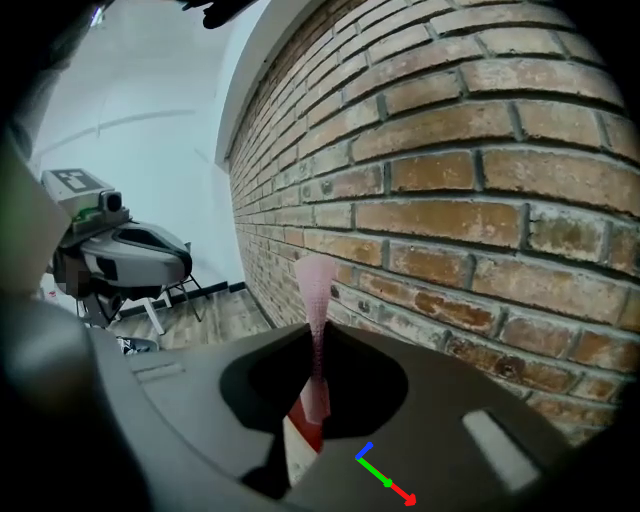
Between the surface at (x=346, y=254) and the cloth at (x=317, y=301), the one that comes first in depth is the cloth at (x=317, y=301).
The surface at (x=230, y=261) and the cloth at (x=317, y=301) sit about 177.3 cm from each other.
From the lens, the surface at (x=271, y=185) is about 52.9 cm away.
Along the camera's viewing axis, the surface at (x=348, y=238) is 28.9 cm out.
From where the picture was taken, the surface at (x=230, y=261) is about 155.4 cm away.
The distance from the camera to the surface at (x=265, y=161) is 54.0 cm.
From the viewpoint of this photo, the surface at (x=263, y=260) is 80.1 cm away.
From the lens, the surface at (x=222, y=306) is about 129.3 cm away.
